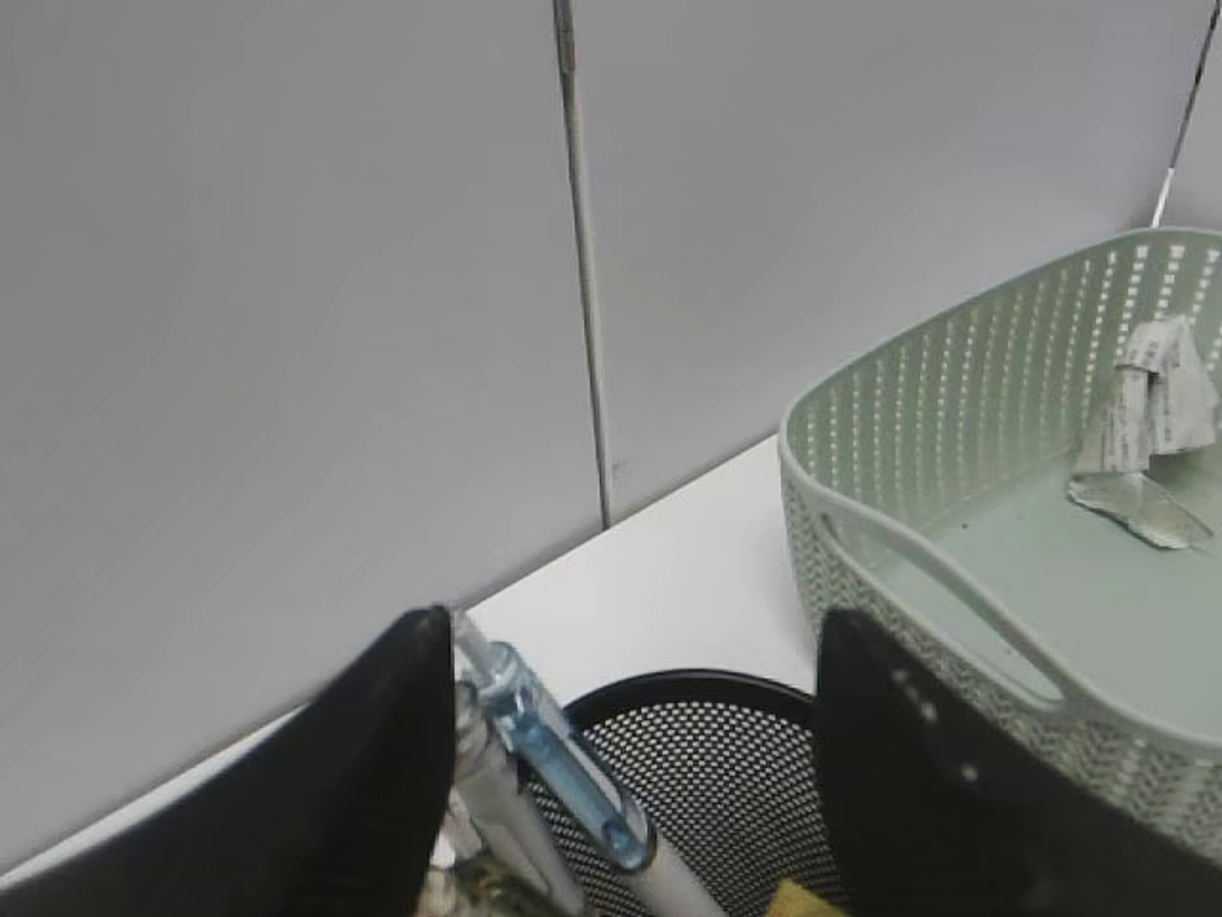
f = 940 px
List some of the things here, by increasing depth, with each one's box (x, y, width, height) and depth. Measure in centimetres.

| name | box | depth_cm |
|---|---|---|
| clear plastic pen | [454, 682, 130, 235] | 16.2 |
| black mesh pen holder | [533, 671, 311, 246] | 18.5 |
| crumpled plastic wrapper | [1067, 315, 153, 233] | 32.9 |
| green plastic basket | [779, 229, 443, 633] | 33.6 |

